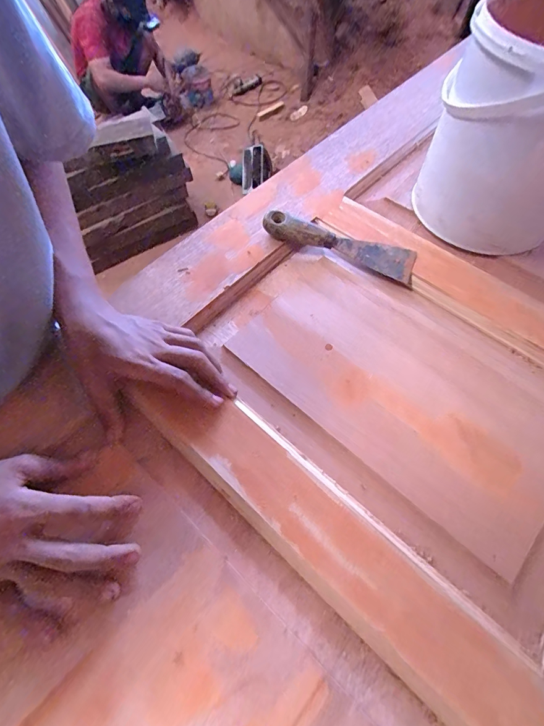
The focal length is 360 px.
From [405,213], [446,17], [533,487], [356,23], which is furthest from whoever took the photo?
[356,23]

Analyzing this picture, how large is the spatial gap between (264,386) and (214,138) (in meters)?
2.50

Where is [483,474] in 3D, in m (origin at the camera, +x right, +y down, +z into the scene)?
(0.188, 0.099, 0.320)

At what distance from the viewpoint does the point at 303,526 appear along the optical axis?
29.0cm

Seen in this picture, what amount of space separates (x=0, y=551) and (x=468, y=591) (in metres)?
0.35

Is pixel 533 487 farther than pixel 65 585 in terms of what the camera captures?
Yes

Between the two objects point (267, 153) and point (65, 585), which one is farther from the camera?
point (267, 153)

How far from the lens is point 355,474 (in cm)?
31.9

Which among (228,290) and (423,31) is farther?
(423,31)

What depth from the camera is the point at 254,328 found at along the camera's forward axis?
1.299ft

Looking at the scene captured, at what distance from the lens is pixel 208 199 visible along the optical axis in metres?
1.97

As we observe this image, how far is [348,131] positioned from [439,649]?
0.66 metres

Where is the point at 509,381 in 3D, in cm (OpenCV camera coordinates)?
(24.2, 1.9, 36.5)

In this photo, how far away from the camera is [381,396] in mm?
356

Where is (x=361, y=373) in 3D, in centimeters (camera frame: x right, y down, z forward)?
(9.1, 1.1, 36.7)

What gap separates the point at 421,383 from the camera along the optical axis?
0.36m

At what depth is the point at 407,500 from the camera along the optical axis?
30.8cm

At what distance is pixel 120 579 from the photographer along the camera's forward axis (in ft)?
0.90

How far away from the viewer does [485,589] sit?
0.907ft

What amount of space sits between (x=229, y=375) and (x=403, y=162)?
1.439 ft

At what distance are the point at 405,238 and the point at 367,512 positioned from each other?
32.5 centimetres

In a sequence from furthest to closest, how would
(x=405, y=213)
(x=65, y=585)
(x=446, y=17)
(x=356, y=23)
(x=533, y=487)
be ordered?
(x=356, y=23) > (x=446, y=17) > (x=405, y=213) > (x=533, y=487) > (x=65, y=585)

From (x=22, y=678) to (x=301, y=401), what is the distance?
29.1 cm
